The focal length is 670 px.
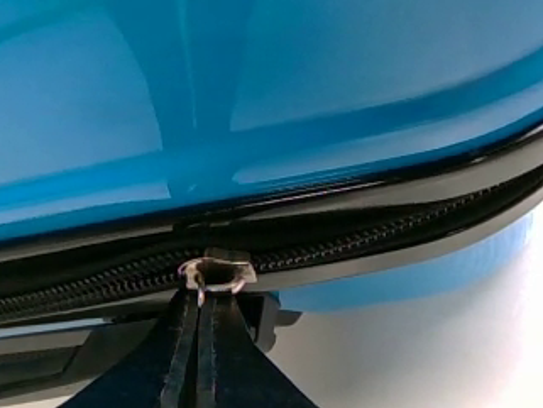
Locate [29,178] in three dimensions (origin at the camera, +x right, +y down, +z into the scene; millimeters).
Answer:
(-46, -5, 124)

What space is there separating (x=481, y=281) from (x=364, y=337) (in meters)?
0.046

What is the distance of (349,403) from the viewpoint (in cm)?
24.2

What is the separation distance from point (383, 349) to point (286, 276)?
0.109 meters

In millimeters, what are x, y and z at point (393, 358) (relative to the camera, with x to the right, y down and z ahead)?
(44, 56, 243)

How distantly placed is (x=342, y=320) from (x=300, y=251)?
11.6cm

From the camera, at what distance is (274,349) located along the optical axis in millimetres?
256

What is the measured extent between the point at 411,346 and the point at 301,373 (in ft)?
0.136

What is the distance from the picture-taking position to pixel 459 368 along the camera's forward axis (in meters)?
0.234

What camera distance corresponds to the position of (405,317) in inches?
9.73

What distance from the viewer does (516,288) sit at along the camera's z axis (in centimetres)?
23.7

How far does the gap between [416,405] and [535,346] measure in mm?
44

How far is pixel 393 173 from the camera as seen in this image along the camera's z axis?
13.4cm

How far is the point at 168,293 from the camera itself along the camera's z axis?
152mm

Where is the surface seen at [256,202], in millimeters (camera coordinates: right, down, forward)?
(-3, 0, 138)

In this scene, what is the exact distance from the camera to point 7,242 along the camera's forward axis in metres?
0.142

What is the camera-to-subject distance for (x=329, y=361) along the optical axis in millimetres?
249
